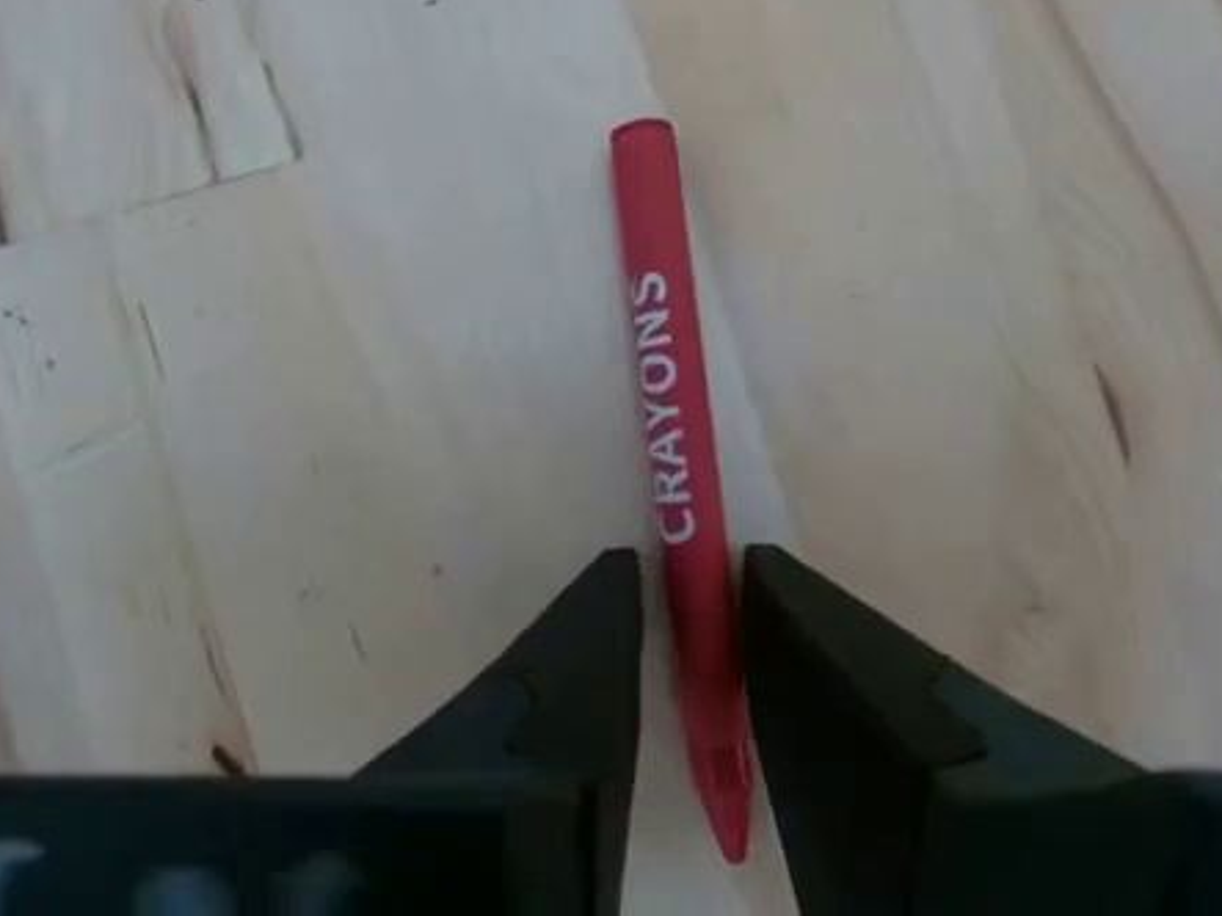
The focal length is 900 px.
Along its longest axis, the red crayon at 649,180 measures 78 mm.
